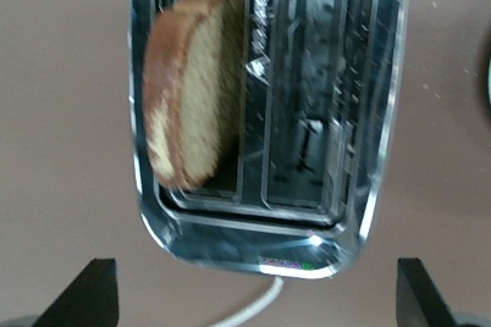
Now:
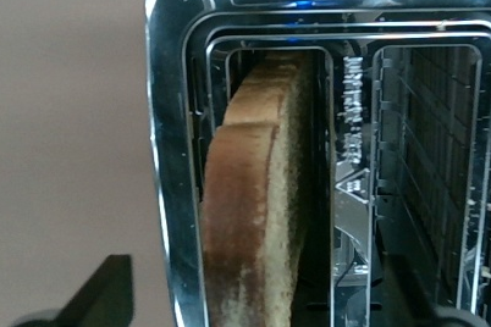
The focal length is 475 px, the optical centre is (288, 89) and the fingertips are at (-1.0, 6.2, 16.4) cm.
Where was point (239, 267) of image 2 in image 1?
[162, 88]
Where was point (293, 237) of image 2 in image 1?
[225, 115]
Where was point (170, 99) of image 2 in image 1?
out of view
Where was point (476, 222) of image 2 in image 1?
[342, 107]
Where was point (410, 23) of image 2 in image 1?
out of view
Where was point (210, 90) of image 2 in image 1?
out of view
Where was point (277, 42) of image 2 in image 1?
out of view
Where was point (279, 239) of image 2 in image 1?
[202, 95]
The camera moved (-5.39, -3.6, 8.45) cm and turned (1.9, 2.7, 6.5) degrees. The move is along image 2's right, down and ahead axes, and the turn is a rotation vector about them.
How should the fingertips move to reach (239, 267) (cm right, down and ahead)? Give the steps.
Match in image 1: (162, 88)
Lens distortion: small
With the camera's turn undone = (162, 88) rotated by (-1.9, -2.7, -6.5) degrees = (139, 120)
Shift in y = 120 - 267 = -147 px
Pixels from centre = 120 - 89 = 31 px
Depth = (focal length · move down - pixels from centre · move ahead) / shift = (475 · (-3.6) - 31 · 8.45) / (-147) = (-1710 - 261.95) / (-147) = -1971.95 / (-147) = 13.4 cm
Right of the camera = (x - centre x) · depth / focal length = (239 - 288) · 13.4 / 475 = -1.4 cm
Down from the camera = (y - centre y) · depth / focal length = (267 - 89) · 13.4 / 475 = 5.0 cm
From the fingertips = (right, down, depth) - fingertips = (-1.4, 5.0, 13.4) - (-1.0, 6.2, 16.4) = (-0.4, -1.2, -3.0) cm
If I closed now, would that point be between the fingertips? maybe
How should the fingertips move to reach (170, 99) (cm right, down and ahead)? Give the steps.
Match in image 1: out of view, so can't triangulate
Depth by eye ≈ 17.0 cm
Right of the camera = (x - centre x) · depth / focal length = (170 - 288) · 17.0 / 475 = -4.2 cm
Down from the camera = (y - centre y) · depth / focal length = (99 - 89) · 17.0 / 475 = 0.4 cm
From the fingertips = (right, down, depth) - fingertips = (-4.2, 0.4, 17.0) - (-1.0, 6.2, 16.4) = (-3.2, -5.8, 0.6) cm
If I closed now, would that point be between the fingertips? no
